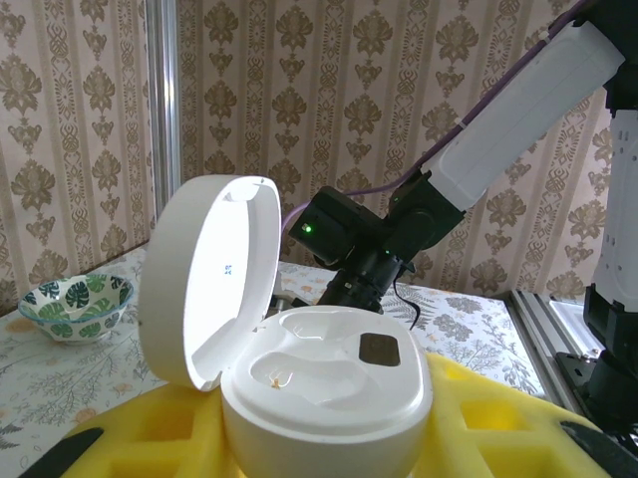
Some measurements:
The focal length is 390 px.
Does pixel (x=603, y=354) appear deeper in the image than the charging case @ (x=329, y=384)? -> yes
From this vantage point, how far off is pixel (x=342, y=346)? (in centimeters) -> Roughly 9 centimeters from the viewpoint.
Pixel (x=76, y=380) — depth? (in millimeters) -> I'd say 419 millimeters.
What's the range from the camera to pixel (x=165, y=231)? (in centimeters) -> About 7 centimeters.
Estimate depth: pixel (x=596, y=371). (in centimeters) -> The depth is 45 centimeters.
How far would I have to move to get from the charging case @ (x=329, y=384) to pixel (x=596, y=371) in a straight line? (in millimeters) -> My estimate is 504 millimeters.
